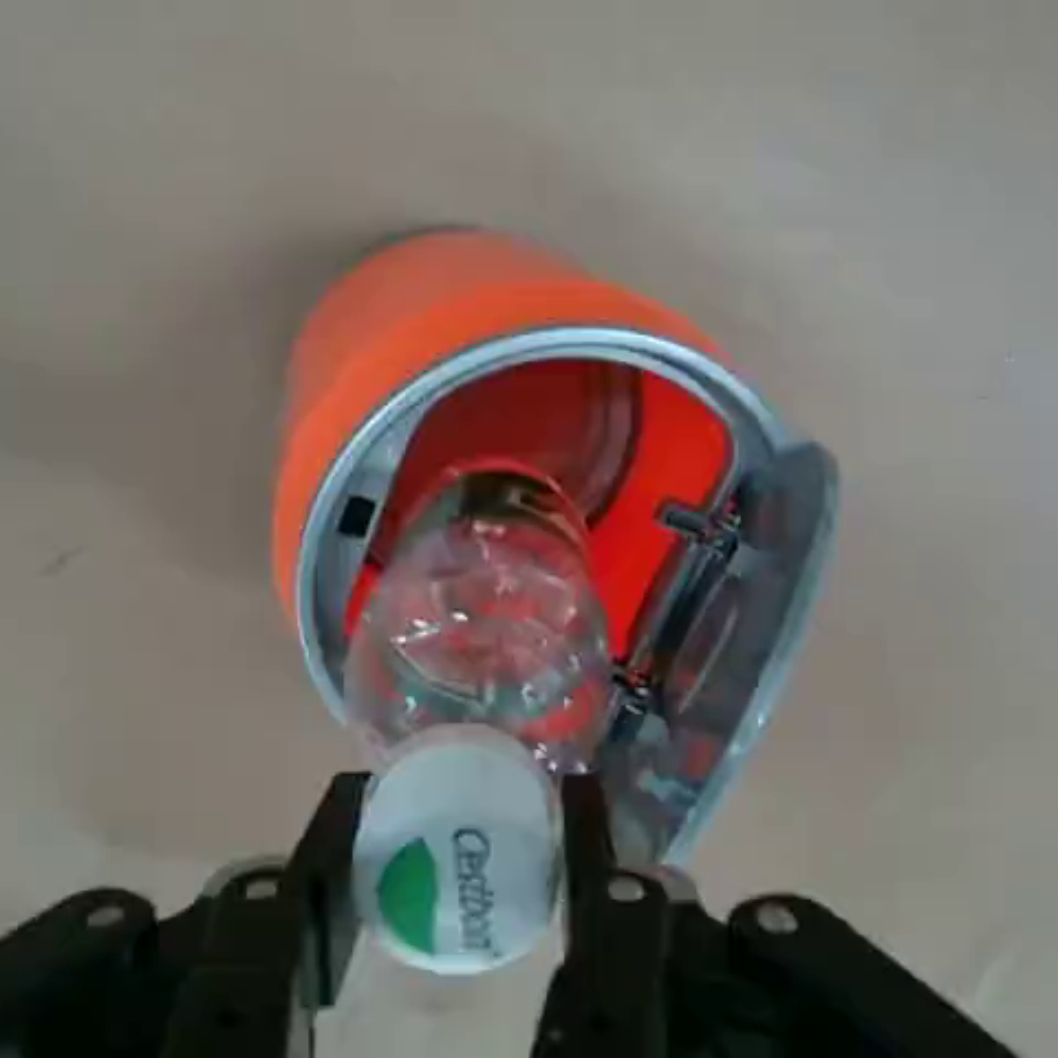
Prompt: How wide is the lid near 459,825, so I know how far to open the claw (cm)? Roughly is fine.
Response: 3

